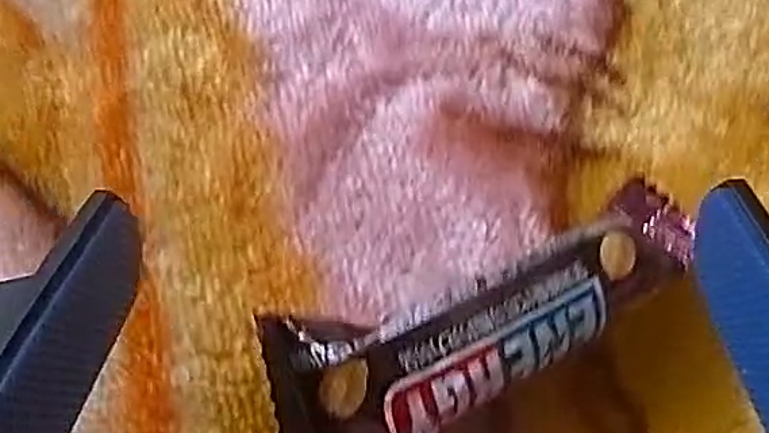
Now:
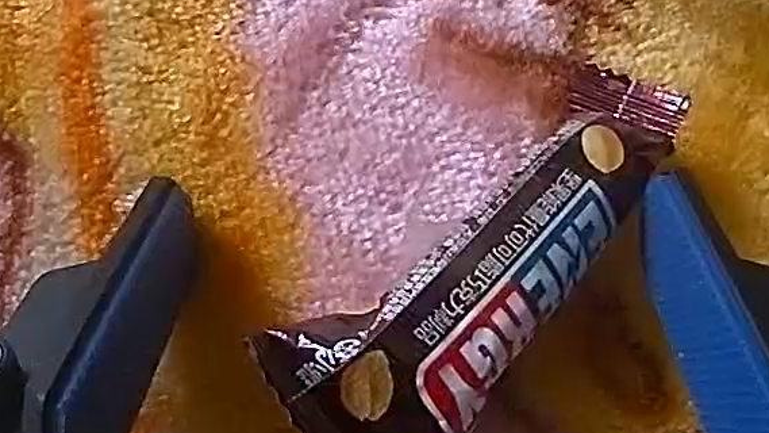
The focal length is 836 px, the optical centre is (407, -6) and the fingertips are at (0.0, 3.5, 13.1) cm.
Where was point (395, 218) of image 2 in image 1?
[405, 280]
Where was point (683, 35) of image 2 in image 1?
[671, 111]
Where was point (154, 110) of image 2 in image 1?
[187, 179]
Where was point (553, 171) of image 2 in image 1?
[564, 260]
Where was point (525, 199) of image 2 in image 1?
[532, 277]
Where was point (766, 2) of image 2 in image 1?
[751, 77]
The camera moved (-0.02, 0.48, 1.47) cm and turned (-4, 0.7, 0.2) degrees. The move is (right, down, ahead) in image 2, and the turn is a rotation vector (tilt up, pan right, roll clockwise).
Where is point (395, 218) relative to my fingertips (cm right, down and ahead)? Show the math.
Match in image 1: (405, 280)
Lens distortion: small
Without the rotation = (405, 280) rotated by (4, -0.7, -0.2) degrees = (396, 216)
Shift in y = 216 - 218 = -2 px, too small to triangulate
Estimated depth ≈ 12.5 cm
Right of the camera = (x - centre x) * depth / focal length = (395 - 407) * 12.5 / 836 = -0.2 cm
Down from the camera = (y - centre y) * depth / focal length = (218 - (-6)) * 12.5 / 836 = 3.3 cm
Offset = (right, down, depth) - fingertips = (-0.2, 3.3, 12.5) - (0.0, 3.5, 13.1) = (-0.2, -0.2, -0.6) cm
Would the fingertips close on that exact spot? yes
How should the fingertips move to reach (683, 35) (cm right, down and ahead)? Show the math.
Match in image 1: (671, 111)
Lens distortion: small
Without the rotation = (671, 111) rotated by (4, -0.7, -0.2) degrees = (658, 51)
Shift in x = 658 - 683 = -25 px
Pixels from centre = 658 - 407 = 251 px
Depth = (focal length * move right - pixels from centre * move ahead) / shift = (836 * (-0.02) - 251 * 1.47) / (-25) = (-16.72 - 368.97) / (-25) = -385.69 / (-25) = 15.4 cm
Right of the camera ≈ 5.3 cm
Down from the camera ≈ 0.8 cm
Offset = (right, down, depth) - fingertips = (5.3, 0.8, 15.4) - (0.0, 3.5, 13.1) = (5.3, -2.7, 2.3) cm
Would the fingertips close on that exact spot? no
